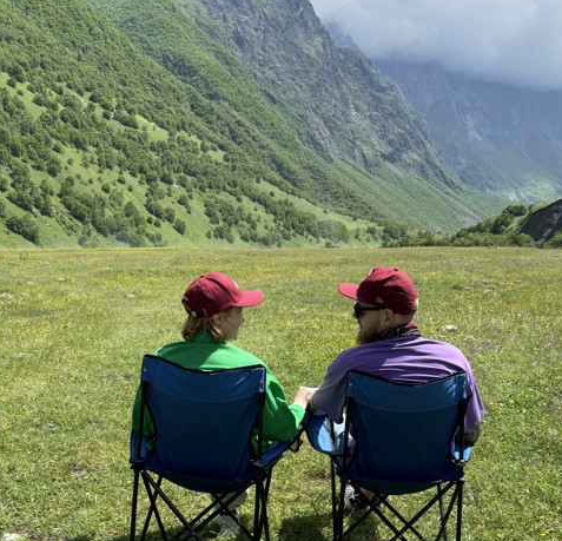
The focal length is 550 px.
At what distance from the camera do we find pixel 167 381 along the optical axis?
18.3ft

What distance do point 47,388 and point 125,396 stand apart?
190 centimetres

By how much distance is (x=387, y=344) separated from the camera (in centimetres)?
580

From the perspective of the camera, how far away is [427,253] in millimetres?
66644

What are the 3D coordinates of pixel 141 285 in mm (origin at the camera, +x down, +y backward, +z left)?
(893, -31455, 7850)

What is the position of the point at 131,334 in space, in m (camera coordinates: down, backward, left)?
(2.13, -18.45, 4.97)

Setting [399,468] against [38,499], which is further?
[38,499]

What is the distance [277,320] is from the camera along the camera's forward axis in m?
21.0

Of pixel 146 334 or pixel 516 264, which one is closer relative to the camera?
pixel 146 334

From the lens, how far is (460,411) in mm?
5535

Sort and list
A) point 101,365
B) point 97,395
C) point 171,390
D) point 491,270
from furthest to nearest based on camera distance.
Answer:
point 491,270 → point 101,365 → point 97,395 → point 171,390

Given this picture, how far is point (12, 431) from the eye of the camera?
33.9ft

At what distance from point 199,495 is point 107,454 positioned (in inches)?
87.8

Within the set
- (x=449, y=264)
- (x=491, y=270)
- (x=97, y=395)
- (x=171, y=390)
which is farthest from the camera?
(x=449, y=264)

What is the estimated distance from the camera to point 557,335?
15.6 meters

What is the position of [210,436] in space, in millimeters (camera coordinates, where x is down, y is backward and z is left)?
(1708, -5628, 724)

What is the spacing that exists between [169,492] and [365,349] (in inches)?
167

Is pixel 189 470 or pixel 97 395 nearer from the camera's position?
pixel 189 470

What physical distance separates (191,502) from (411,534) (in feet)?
10.2

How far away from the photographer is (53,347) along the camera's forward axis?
16344 mm

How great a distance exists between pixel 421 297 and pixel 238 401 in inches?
810

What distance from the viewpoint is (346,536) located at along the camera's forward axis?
6.89 metres

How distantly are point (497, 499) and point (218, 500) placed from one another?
3978 mm
